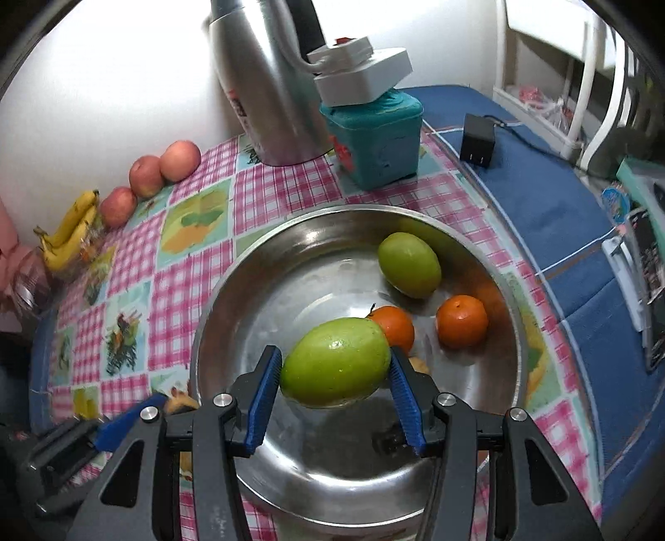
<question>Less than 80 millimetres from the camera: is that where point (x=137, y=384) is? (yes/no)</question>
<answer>no</answer>
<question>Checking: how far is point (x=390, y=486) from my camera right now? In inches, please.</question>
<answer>4.9</answer>
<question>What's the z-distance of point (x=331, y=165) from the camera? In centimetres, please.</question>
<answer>27.2</answer>
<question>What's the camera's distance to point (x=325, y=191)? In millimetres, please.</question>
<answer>253</answer>
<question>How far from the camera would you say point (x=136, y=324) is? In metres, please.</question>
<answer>0.235</answer>
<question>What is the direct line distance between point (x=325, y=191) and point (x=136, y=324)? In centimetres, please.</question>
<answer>26.8</answer>
